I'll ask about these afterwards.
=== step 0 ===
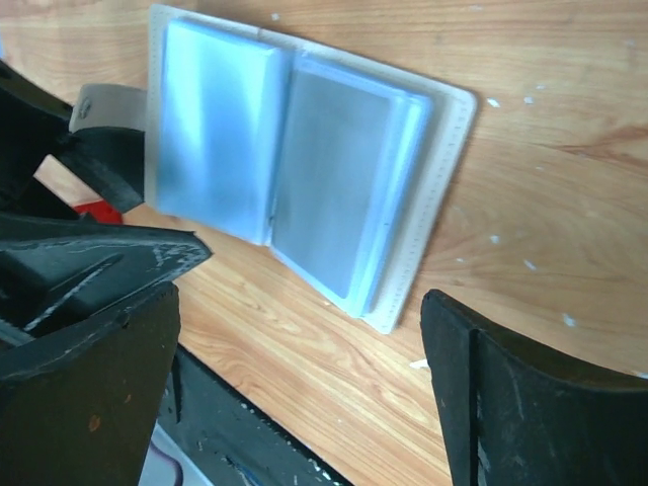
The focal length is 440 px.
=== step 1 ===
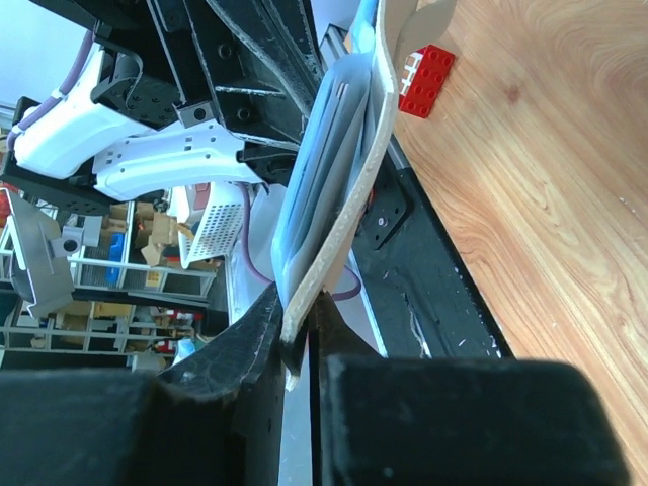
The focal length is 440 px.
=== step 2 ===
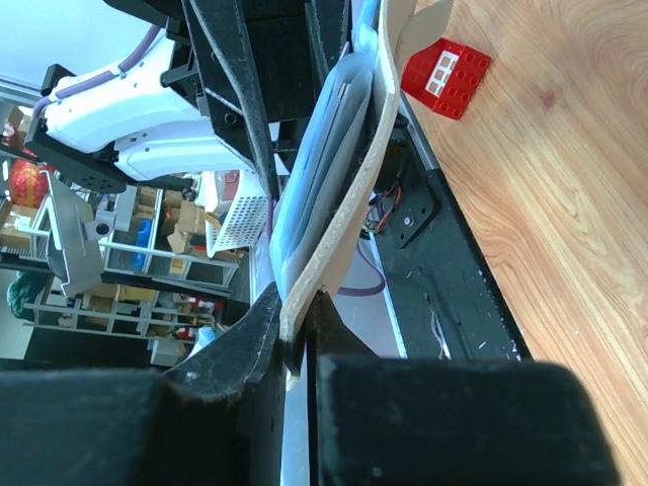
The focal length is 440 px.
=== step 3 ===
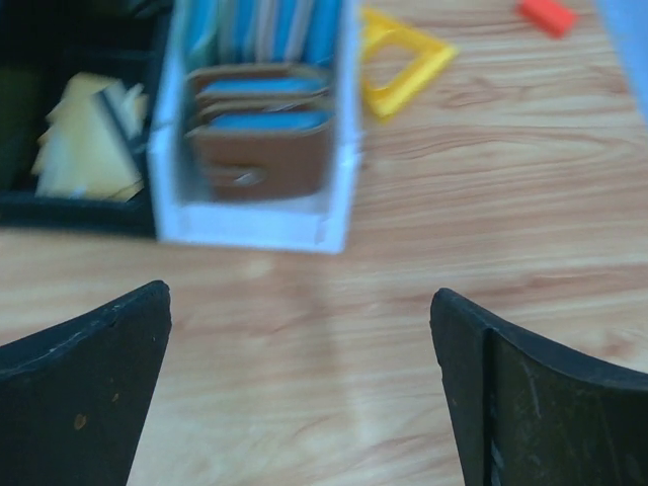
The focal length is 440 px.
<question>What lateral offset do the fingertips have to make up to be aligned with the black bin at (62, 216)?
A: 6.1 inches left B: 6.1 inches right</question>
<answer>A</answer>
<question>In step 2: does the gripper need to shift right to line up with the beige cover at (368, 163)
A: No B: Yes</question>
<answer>B</answer>
